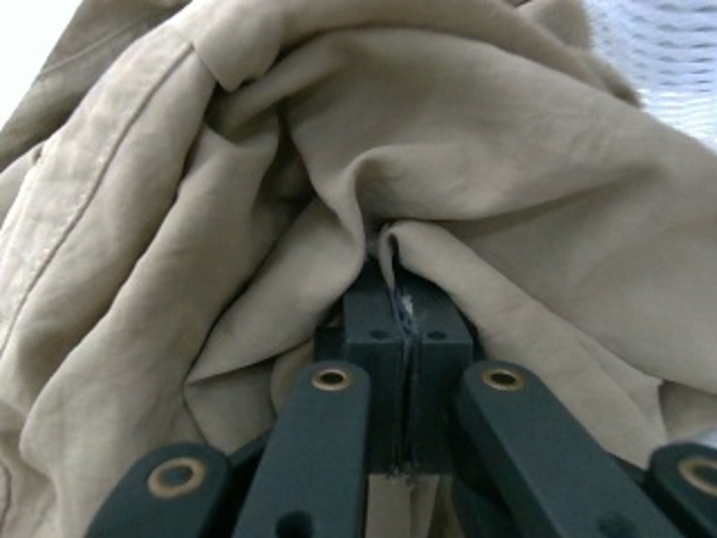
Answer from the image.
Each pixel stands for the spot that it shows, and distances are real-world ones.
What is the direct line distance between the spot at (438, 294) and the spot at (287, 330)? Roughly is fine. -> about 0.03 metres
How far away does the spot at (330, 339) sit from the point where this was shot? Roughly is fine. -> about 0.09 metres
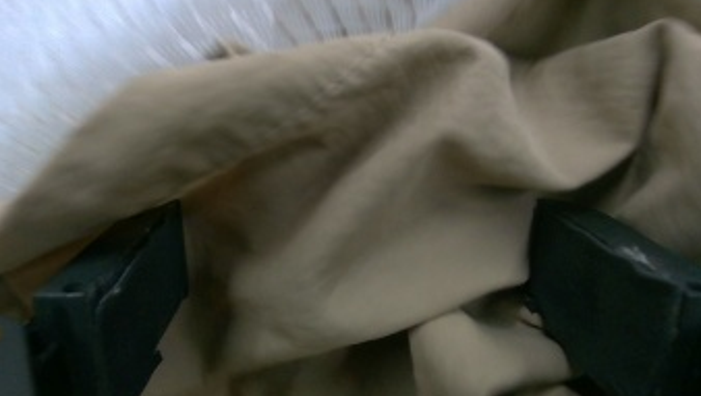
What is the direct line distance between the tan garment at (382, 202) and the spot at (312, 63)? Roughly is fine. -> about 0.03 metres
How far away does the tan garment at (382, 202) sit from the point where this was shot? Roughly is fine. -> about 0.08 metres
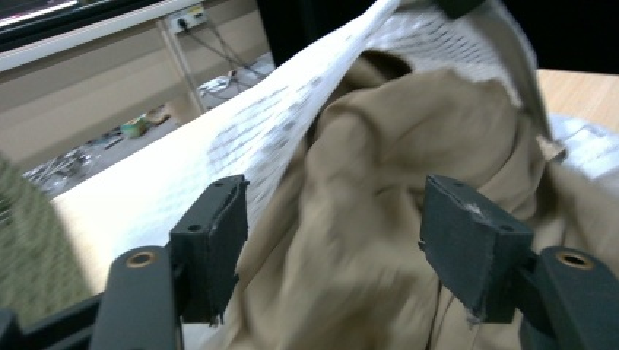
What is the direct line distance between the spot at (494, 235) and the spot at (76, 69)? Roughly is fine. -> about 1.59 metres
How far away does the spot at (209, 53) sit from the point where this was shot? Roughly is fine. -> about 1.59 metres
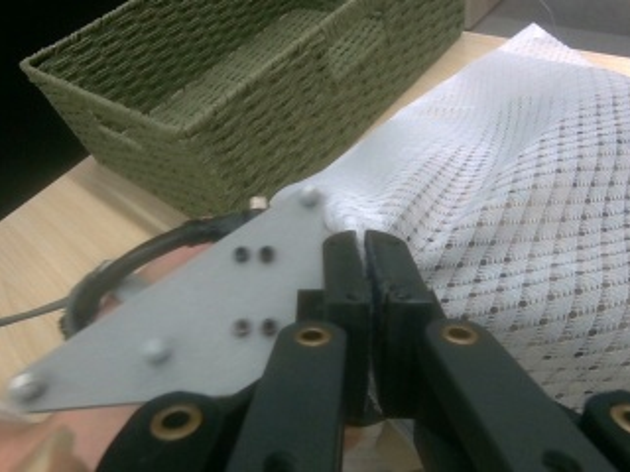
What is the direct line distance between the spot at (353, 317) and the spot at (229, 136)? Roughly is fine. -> about 0.24 metres
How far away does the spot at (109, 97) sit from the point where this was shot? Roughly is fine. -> about 0.46 metres
